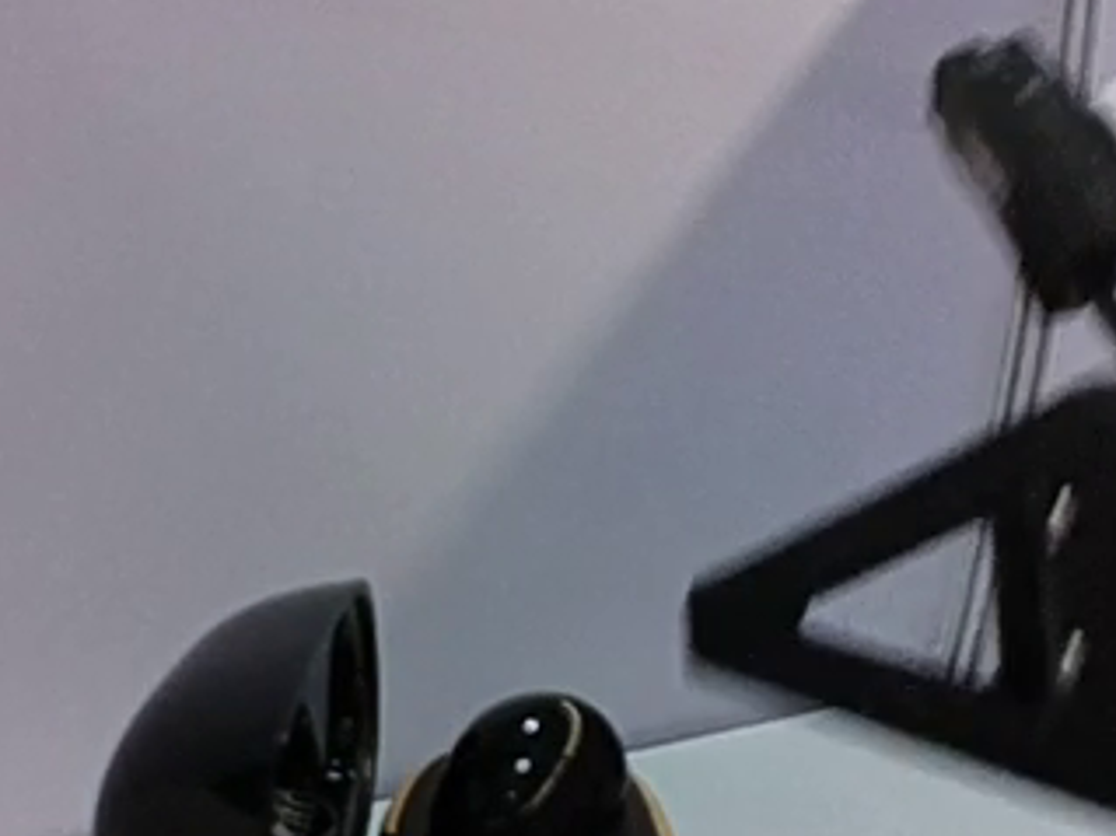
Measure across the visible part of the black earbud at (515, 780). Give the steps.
True span ≈ 1.3 cm
Edge pixels: (442, 780), (624, 780)
Span in pixels = 624 - 442 = 182 px
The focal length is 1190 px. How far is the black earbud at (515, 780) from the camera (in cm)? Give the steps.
Depth = focal length · true span / span in pixels = 1190 · 1.3 / 182 = 8.5 cm
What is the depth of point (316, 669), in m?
0.09
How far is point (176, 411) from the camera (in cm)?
61.2
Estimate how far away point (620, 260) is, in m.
0.73
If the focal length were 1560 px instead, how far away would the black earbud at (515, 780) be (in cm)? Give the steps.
Depth = focal length · true span / span in pixels = 1560 · 1.3 / 182 = 11.1 cm
